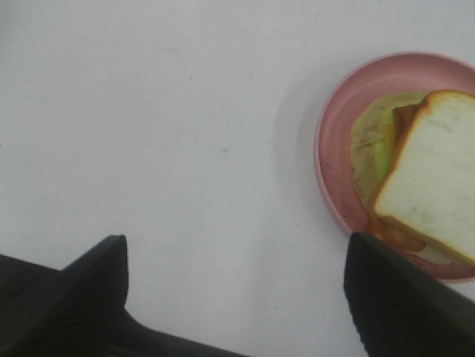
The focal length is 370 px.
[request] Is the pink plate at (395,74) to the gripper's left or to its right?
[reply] right
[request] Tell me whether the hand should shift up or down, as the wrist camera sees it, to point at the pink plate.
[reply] up
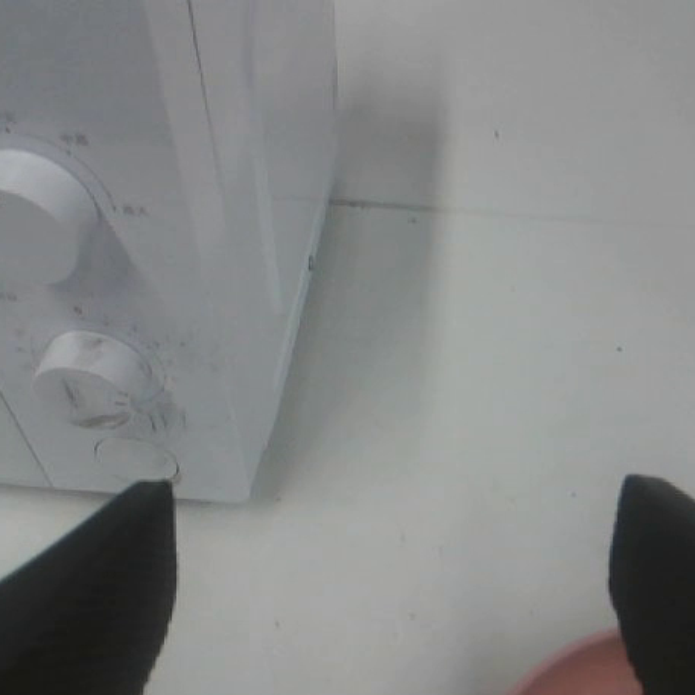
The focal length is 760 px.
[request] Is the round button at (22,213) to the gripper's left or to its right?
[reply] left
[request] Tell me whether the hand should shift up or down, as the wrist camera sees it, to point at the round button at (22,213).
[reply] up
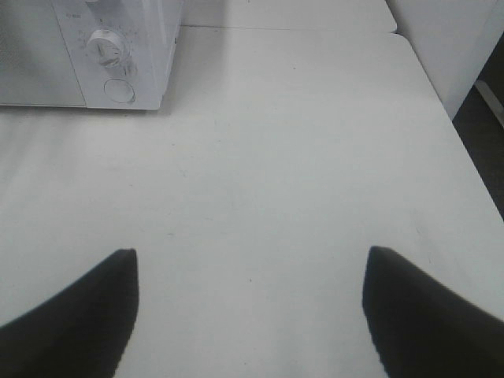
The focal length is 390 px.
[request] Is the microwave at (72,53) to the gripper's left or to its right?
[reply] left
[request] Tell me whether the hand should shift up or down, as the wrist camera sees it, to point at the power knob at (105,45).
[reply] up
